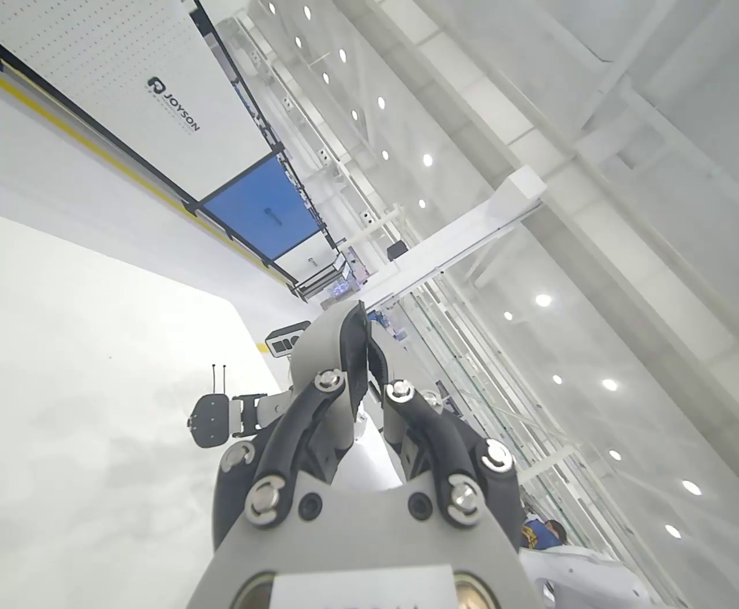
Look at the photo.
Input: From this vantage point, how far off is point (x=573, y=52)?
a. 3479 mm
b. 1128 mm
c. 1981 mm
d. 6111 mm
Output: c.
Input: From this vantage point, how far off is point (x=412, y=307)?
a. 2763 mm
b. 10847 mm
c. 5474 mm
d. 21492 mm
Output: c.
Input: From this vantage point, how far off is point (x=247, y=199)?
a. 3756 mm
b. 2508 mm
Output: b.
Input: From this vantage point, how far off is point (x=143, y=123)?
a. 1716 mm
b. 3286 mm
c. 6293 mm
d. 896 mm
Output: a.
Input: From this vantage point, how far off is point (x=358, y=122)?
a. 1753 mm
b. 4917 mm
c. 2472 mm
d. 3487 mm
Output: b.
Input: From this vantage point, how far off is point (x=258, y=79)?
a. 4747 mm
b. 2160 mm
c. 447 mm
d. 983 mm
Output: a.
